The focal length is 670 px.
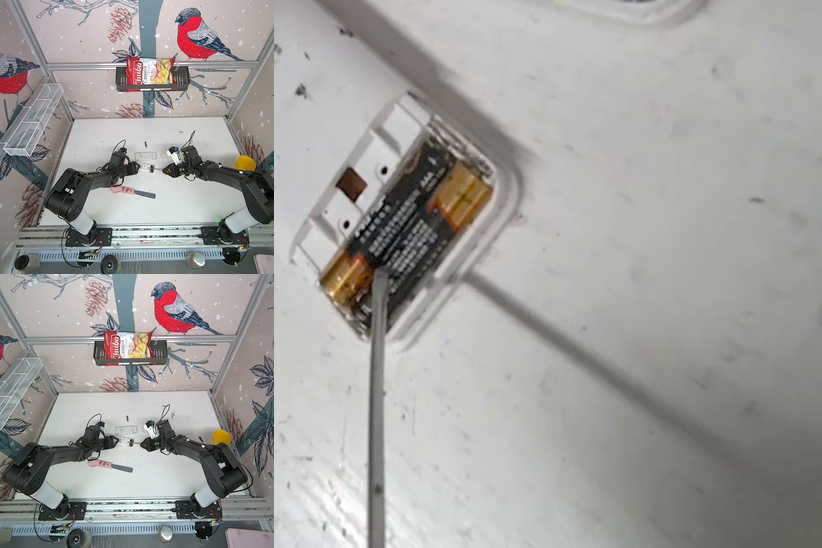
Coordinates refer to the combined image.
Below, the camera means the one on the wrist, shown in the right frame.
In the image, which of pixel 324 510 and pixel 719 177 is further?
pixel 324 510

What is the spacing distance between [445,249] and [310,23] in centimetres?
7.0

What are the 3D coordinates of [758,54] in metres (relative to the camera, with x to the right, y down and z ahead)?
(0.038, -0.040, 0.143)

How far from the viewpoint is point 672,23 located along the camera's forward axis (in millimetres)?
146

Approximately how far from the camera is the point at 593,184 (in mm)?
150

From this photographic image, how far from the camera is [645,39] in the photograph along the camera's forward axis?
0.496ft

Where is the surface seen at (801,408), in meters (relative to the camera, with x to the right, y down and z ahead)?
(0.042, 0.022, 0.133)

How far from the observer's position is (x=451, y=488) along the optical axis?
0.499ft

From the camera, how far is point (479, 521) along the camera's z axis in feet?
0.489

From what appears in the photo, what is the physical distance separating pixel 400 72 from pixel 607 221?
6.9cm

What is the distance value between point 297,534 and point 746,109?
14.0cm

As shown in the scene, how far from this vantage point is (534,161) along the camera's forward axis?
0.512 ft

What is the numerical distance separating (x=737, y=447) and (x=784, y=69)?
0.067 m

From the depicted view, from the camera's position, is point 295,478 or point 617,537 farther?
point 295,478

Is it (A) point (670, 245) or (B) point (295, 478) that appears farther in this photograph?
(B) point (295, 478)

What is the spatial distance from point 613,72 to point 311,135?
0.073 metres

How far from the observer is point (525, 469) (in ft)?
0.484

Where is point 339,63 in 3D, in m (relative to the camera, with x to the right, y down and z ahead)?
(-0.052, -0.050, 0.158)

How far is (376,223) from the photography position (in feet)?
0.498

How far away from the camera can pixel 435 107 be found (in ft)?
0.545

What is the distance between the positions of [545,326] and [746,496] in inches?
1.86
